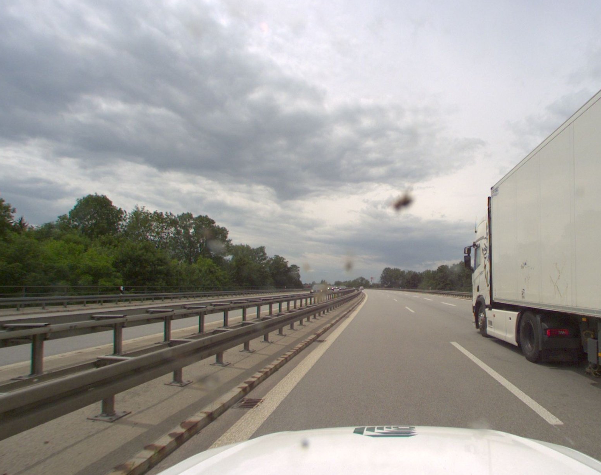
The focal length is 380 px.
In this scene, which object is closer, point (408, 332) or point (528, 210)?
point (528, 210)

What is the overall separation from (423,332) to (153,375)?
9239 mm

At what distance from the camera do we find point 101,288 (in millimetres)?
42222

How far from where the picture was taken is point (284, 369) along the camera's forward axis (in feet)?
23.1

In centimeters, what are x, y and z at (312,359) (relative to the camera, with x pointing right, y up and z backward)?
(29, -255, -785)

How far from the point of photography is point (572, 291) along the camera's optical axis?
4.85m

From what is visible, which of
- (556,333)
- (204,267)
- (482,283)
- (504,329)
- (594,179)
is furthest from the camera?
(204,267)

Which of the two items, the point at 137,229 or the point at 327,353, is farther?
the point at 137,229

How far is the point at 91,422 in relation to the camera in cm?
403

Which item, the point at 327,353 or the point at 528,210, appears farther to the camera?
the point at 327,353

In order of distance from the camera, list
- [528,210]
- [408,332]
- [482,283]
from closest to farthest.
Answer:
[528,210], [482,283], [408,332]

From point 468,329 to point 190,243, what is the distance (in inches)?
3061

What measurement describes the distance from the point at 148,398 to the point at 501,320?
7.52 metres

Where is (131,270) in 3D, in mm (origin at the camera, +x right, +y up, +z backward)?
(-17697, -3935, -45828)

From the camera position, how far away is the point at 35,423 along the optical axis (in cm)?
295

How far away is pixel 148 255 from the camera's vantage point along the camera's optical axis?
4683cm

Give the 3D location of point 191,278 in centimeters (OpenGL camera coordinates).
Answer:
(-1487, -604, -5810)

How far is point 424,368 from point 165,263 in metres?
46.6

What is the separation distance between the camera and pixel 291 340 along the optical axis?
32.7 feet

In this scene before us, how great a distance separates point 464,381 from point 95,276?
44954 mm

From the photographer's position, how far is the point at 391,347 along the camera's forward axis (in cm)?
878

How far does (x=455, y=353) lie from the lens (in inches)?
302

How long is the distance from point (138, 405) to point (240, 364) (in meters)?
2.45
